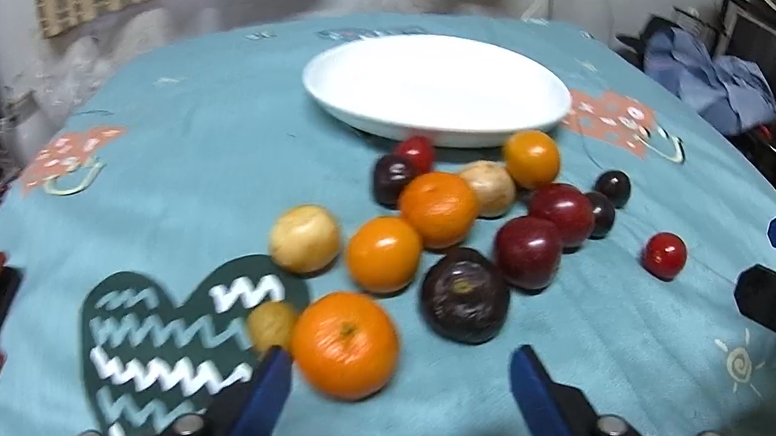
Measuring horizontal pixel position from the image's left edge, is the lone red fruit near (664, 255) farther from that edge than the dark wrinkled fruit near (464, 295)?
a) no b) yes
b) yes
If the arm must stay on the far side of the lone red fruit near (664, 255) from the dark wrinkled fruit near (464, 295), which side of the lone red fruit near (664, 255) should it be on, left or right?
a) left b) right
b) right
